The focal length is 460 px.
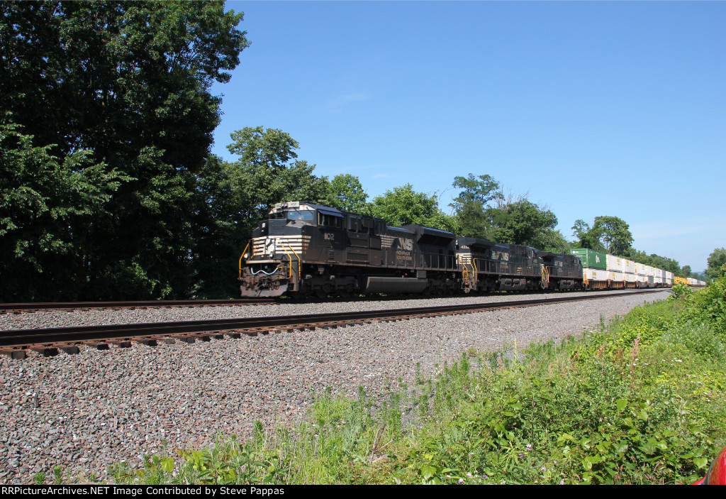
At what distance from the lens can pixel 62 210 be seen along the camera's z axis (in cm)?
1538

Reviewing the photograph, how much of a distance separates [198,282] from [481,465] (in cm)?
2254

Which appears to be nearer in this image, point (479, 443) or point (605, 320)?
point (479, 443)

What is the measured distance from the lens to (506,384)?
17.2 feet

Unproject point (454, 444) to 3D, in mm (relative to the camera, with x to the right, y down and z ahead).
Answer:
(812, 1725, 4039)

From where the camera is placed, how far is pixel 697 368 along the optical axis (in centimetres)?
696

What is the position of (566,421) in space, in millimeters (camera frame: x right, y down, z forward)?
(1927, 1622, 4316)

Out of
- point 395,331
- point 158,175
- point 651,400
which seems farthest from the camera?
point 158,175

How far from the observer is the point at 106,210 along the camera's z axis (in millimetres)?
18359

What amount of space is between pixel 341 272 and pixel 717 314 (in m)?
12.7

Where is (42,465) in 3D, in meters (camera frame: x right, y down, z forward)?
(-2.66, 1.79, 3.79)

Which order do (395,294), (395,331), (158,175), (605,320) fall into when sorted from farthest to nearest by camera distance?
(395,294)
(158,175)
(605,320)
(395,331)

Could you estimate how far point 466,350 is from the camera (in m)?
9.20

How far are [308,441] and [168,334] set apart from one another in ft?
14.7

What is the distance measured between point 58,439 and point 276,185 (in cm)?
2843

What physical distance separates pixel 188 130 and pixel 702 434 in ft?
70.8

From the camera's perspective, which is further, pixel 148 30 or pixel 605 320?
pixel 148 30

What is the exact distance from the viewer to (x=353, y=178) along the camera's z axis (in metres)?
44.7

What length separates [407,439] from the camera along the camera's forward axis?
15.4 ft

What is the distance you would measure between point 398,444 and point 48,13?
21522mm

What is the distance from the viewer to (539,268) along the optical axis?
35.7 meters

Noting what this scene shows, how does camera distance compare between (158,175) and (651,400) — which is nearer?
(651,400)

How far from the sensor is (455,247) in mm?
26891
